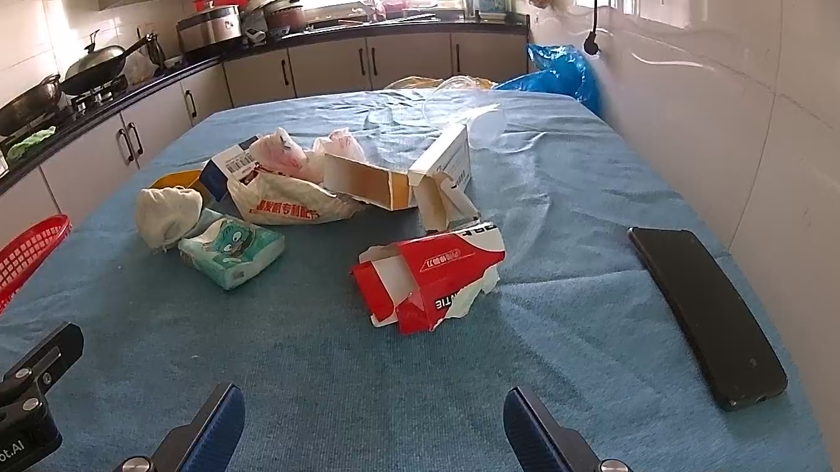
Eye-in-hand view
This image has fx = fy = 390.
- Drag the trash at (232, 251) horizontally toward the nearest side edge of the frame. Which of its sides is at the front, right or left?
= left
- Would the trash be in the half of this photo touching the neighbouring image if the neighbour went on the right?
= no
